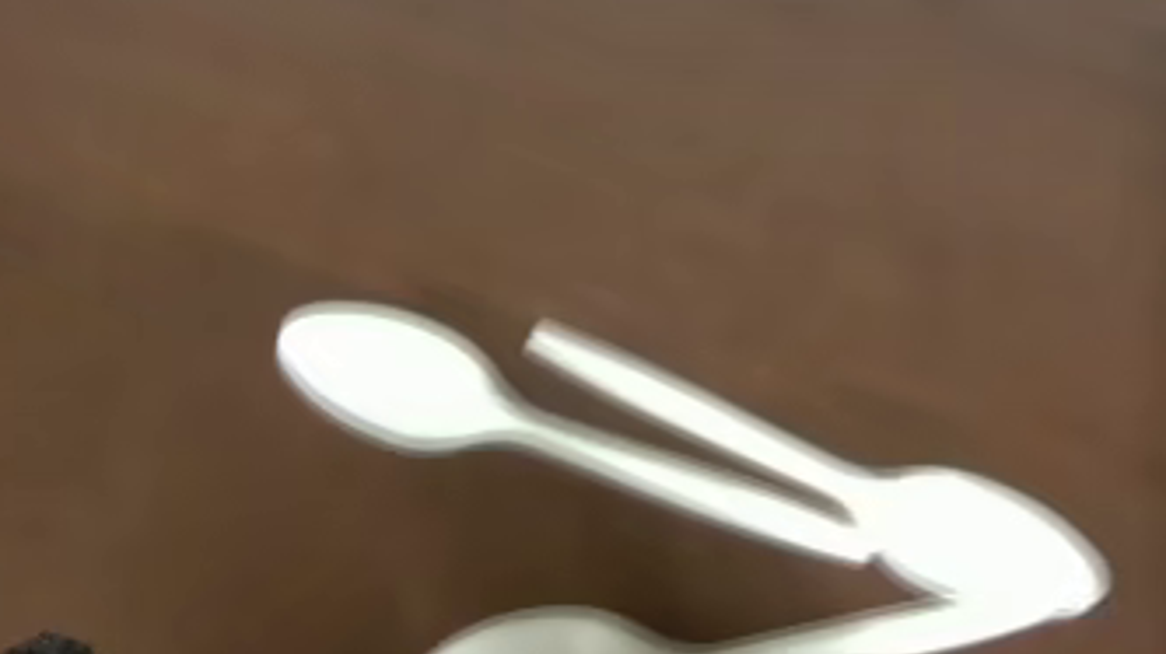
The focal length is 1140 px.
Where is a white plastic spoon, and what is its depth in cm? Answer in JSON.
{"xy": [390, 372], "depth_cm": 31.1}
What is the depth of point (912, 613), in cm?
29.2
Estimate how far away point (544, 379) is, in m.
0.328
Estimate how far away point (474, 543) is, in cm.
28.9
